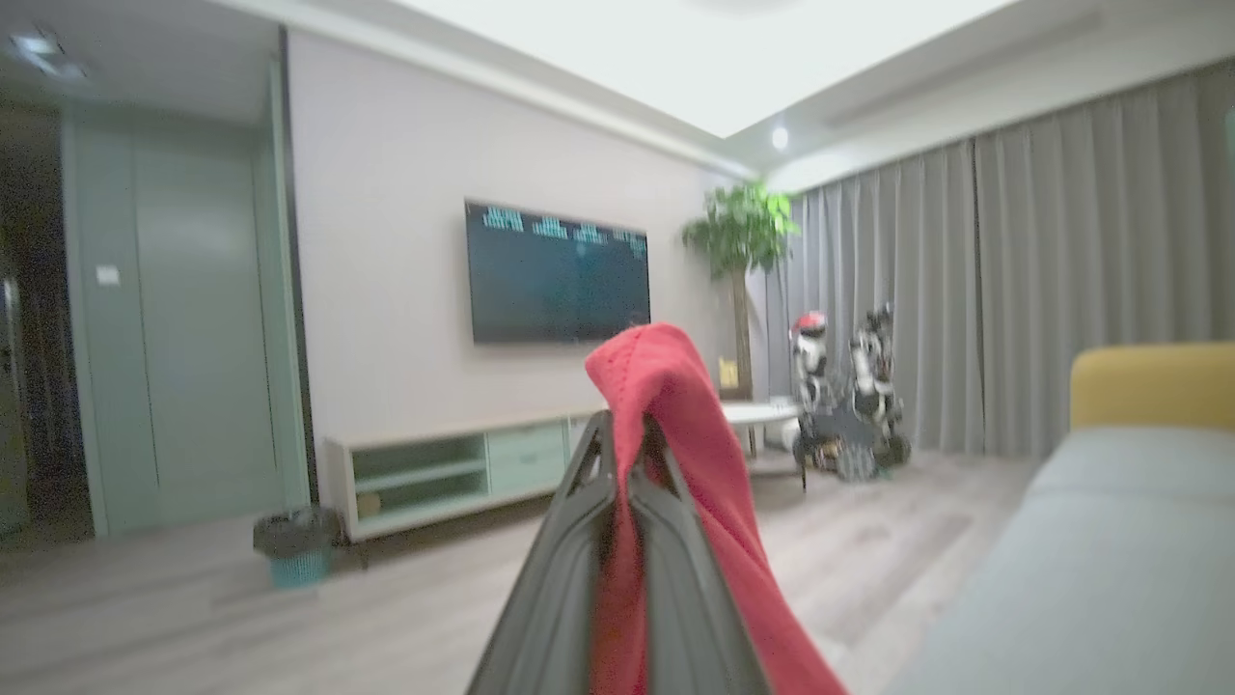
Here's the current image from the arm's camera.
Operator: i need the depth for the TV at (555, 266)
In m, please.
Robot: Close to 2.69 m.
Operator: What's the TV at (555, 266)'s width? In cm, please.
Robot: About 71 cm, judging by the image.
